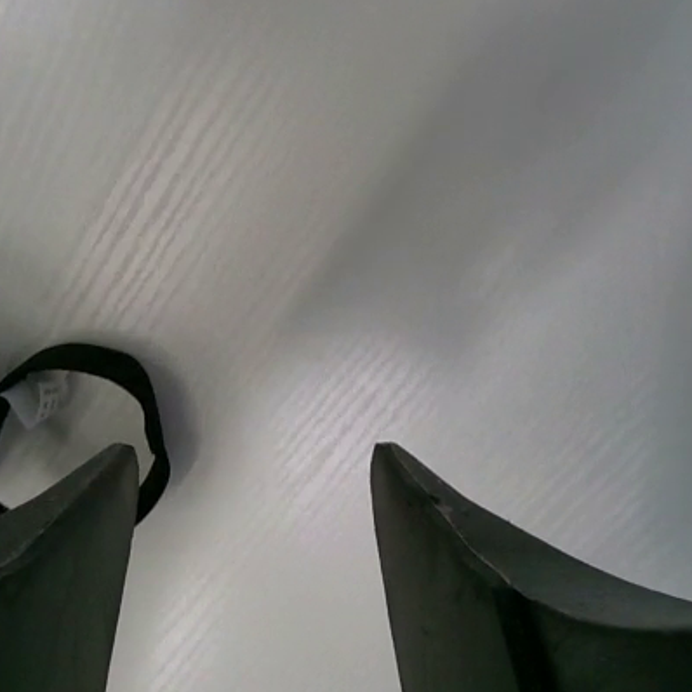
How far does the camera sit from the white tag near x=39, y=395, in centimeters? 22.2 centimeters
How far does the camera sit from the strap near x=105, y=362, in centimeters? 21.2 centimeters
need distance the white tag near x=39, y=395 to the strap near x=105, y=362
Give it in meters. 0.028 meters
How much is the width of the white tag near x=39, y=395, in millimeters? 14 millimeters
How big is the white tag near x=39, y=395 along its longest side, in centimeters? 2.1 centimeters
